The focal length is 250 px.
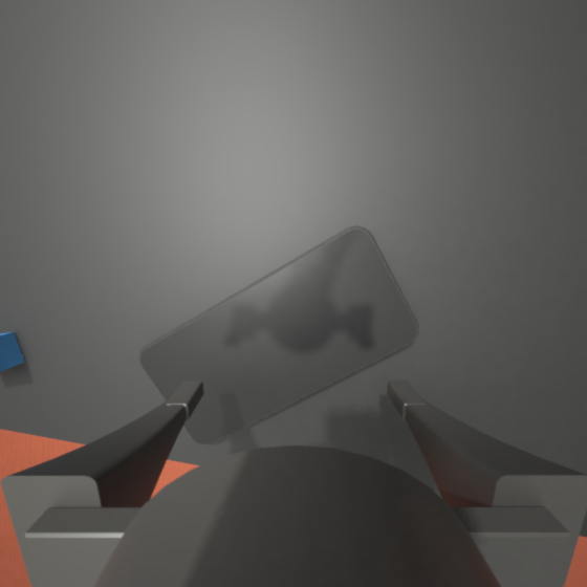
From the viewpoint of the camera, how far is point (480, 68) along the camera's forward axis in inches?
4.98

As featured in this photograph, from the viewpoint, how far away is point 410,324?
14.1cm

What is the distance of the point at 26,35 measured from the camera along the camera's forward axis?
0.433ft

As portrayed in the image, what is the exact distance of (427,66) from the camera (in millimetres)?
127

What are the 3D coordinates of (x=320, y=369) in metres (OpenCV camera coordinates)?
(0.016, 0.045, 0.148)

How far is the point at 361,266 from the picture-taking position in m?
0.137

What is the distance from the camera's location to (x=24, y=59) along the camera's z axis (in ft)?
0.439

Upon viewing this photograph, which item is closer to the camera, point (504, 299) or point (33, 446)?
point (504, 299)

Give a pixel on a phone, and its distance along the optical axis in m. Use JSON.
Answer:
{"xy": [285, 335], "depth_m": 0.145}

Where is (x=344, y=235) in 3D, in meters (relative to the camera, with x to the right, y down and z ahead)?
(0.027, -0.031, 0.135)

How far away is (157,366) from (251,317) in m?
0.066

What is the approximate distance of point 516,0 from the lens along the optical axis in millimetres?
121

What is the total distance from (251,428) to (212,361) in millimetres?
55

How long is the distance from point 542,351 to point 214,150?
224mm

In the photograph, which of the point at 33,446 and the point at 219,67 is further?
the point at 33,446

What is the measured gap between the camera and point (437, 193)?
0.450ft

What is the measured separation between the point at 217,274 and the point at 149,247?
0.043 m
